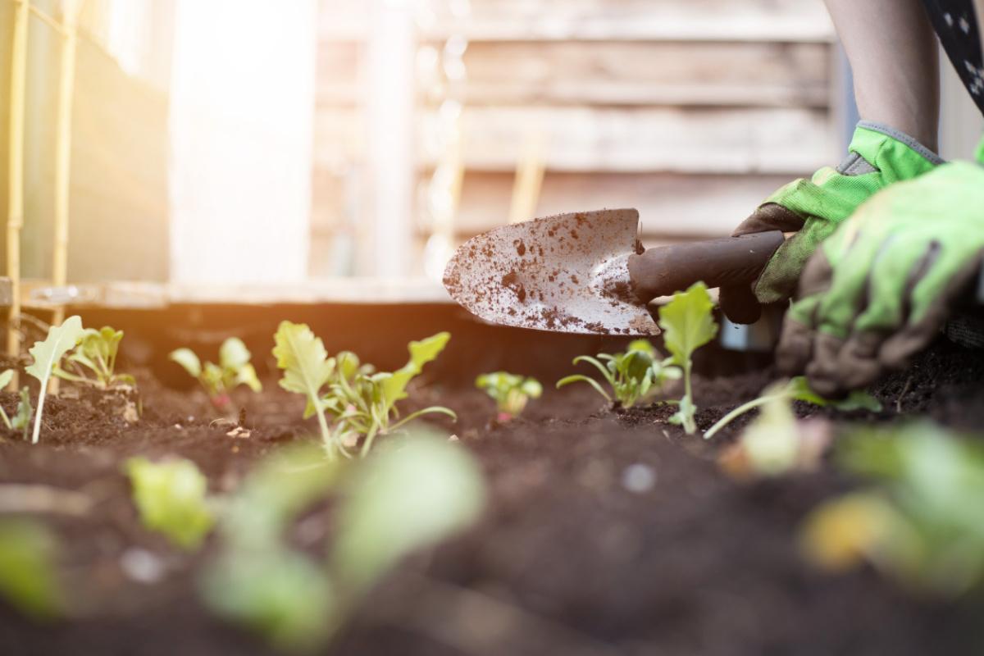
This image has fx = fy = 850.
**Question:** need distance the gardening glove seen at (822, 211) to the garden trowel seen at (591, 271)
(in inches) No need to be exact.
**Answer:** 7 in

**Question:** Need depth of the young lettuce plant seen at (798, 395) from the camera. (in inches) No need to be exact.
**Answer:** 17 in

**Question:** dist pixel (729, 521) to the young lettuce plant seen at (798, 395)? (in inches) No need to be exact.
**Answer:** 6 in

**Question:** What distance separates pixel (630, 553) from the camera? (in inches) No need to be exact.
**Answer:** 12 in

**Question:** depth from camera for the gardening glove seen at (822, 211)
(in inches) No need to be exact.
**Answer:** 22 in

